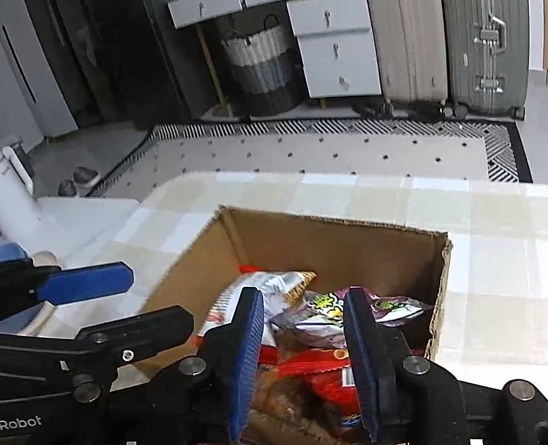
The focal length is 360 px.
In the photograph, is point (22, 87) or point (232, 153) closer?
point (232, 153)

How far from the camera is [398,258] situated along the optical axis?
22.6 centimetres

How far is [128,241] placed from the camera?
0.512m

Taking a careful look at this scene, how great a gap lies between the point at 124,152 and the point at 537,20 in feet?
7.486

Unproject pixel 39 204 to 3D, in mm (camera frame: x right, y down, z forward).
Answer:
(-707, -47, 901)

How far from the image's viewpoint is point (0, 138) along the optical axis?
2.361 meters

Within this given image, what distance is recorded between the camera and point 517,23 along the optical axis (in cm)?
89.6

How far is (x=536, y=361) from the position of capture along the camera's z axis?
20.6cm

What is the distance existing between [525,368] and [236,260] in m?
0.258

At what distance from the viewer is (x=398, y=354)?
0.084 metres

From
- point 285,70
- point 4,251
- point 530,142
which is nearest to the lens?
point 4,251

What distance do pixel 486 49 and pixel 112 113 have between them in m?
2.200

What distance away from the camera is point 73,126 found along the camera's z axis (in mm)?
2416

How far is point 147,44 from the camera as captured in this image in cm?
158.9

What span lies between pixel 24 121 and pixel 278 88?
7.863 ft

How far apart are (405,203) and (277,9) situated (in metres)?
1.382

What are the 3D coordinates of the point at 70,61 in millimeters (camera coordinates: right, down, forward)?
(-1425, -1080, 1975)

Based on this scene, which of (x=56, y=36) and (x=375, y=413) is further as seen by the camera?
(x=56, y=36)

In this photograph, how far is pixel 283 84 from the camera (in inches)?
61.74

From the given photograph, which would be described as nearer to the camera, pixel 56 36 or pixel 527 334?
pixel 527 334

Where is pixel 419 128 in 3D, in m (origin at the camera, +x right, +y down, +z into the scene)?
(0.573, -0.374, 1.297)

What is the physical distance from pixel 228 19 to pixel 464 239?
60.02 inches

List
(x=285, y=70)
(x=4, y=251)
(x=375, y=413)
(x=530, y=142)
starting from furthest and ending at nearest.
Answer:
(x=285, y=70), (x=530, y=142), (x=4, y=251), (x=375, y=413)
